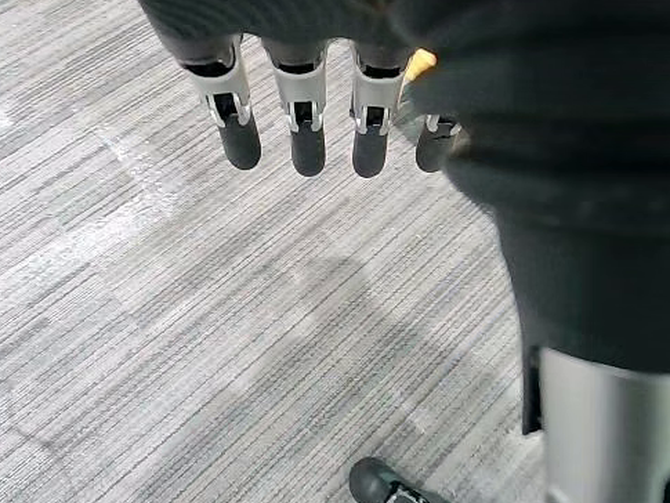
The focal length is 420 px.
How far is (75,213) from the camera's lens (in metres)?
0.61

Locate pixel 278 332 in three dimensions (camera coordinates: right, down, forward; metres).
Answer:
(-0.075, 0.108, 0.562)

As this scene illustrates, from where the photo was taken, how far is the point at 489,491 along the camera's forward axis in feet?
1.68

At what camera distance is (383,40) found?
0.09 meters

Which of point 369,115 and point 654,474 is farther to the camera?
point 369,115

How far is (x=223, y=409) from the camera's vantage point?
21.04 inches

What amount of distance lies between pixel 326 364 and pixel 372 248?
6.78 inches

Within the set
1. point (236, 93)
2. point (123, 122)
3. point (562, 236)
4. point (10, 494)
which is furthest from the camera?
point (123, 122)

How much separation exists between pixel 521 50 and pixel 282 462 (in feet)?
1.82

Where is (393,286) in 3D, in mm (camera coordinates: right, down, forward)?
(82, 50, 582)

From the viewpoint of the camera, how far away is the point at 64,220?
0.60 meters

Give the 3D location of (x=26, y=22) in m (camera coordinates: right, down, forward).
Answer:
(-0.531, -0.395, 0.720)

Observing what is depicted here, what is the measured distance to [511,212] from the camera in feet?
0.22

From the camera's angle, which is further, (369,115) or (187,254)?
(187,254)

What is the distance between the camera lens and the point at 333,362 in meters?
0.55

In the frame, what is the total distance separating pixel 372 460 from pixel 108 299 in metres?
0.40

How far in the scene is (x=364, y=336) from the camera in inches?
22.14

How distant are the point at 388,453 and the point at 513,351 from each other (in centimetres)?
21.3

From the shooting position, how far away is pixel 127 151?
64.5 cm

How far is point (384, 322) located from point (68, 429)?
0.41 m

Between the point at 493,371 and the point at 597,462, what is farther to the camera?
the point at 493,371

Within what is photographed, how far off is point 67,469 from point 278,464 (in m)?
0.25

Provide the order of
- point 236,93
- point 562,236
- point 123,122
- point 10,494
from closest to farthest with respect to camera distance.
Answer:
point 562,236 → point 236,93 → point 10,494 → point 123,122
